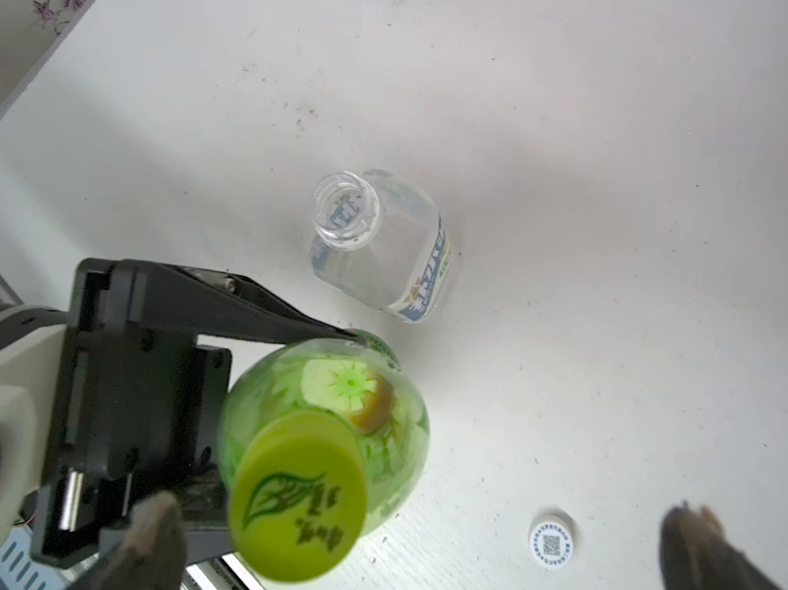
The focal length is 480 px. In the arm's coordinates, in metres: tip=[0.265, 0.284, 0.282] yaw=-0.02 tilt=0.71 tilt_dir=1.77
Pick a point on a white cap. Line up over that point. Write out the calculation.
White cap: pixel (551, 528)
Going straight down, the gripper lands at: (481, 422)
Error right in the picture ≈ 0.047 m
Error up in the picture ≈ -0.066 m
Picture right, in the arm's axes = (cos(yaw), sin(yaw)) = (cos(-0.02), sin(-0.02)) = (1.000, -0.020)
Picture up, in the arm's axes = (-sin(yaw), cos(yaw)) = (0.020, 1.000)
Move = error right * picture right + error up * picture up = 0.047 * (1.000, -0.020) + (-0.066) * (0.020, 1.000) = (0.046, -0.067) m
Target = tip + move = (0.265, 0.284) + (0.046, -0.067) = (0.311, 0.217) m
Distance to move = sqrt(0.046^2 + (-0.067)^2) = 0.081 m
Lined up already (within 0.02 m)? 0.081 >= 0.02, so no
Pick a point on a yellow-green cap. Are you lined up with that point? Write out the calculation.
Yellow-green cap: pixel (301, 496)
Going straight down, the gripper lands at: (481, 422)
Error right in the picture ≈ -0.024 m
Error up in the picture ≈ 0.006 m (as if seen from straight overhead; perspective puts the point's pixel below the landing spot)
Picture right, in the arm's axes = (cos(yaw), sin(yaw)) = (cos(-0.02), sin(-0.02)) = (1.000, -0.020)
Picture up, in the arm's axes = (-sin(yaw), cos(yaw)) = (0.020, 1.000)
Move = error right * picture right + error up * picture up = -0.024 * (1.000, -0.020) + 0.006 * (0.020, 1.000) = (-0.024, 0.006) m
Target = tip + move = (0.265, 0.284) + (-0.024, 0.006) = (0.241, 0.290) m
Distance to move = sqrt((-0.024)^2 + 0.006^2) = 0.025 m
Lined up (within 0.02 m)? 0.025 >= 0.02, so no
